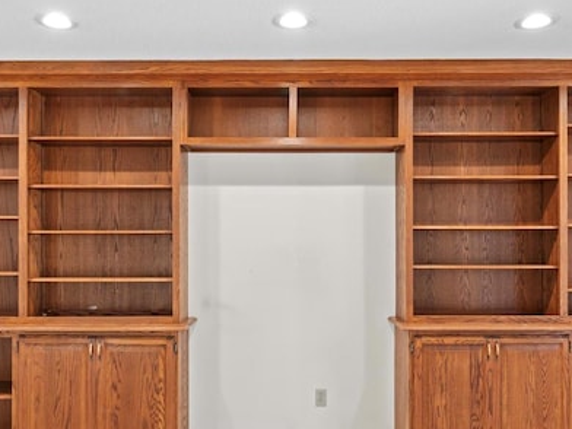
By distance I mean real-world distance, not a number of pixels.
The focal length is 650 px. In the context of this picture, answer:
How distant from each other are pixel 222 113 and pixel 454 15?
1574 mm

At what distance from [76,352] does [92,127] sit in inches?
52.9

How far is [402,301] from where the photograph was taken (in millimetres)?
3699

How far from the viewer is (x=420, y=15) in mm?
2869

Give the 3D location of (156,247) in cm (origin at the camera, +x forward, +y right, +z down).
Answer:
(391, -78, 20)

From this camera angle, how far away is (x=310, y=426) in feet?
12.9

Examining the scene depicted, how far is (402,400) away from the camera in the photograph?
366 centimetres

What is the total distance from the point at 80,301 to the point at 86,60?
1.41 metres

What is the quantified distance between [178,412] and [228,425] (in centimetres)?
54

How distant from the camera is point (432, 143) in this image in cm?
392

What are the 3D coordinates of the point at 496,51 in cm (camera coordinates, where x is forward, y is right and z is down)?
(339, 109, -84)

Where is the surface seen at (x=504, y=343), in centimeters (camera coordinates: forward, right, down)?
(348, 119, 70)

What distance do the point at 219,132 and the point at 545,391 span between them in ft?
7.78

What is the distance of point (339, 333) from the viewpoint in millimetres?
3986

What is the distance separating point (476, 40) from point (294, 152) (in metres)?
1.27

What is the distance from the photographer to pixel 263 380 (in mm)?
3967

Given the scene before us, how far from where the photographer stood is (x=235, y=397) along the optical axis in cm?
396

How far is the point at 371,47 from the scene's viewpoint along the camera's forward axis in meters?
3.32
